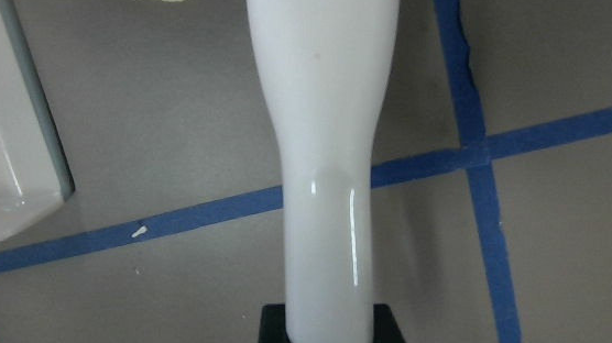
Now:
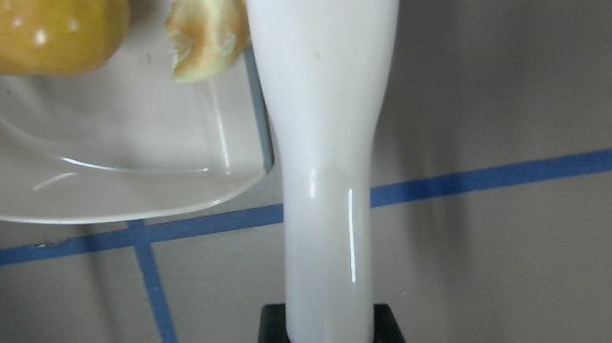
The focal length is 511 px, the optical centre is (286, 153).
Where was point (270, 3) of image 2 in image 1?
moved
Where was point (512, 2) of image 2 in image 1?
out of view
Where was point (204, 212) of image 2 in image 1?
[13, 245]
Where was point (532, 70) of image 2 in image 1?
hidden
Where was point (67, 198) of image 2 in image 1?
out of view
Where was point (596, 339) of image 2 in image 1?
out of view
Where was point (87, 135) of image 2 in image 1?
out of view
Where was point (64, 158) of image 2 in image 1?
out of view
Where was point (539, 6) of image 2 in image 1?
out of view
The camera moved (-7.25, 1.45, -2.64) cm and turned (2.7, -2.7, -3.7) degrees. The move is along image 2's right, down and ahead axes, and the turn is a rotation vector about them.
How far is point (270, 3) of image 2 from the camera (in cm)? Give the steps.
Same point in image 1: it moved, so can't triangulate
Depth ≈ 13.3 cm
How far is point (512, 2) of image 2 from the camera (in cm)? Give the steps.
Same point in image 1: out of view, so can't triangulate
Depth ≈ 21.0 cm
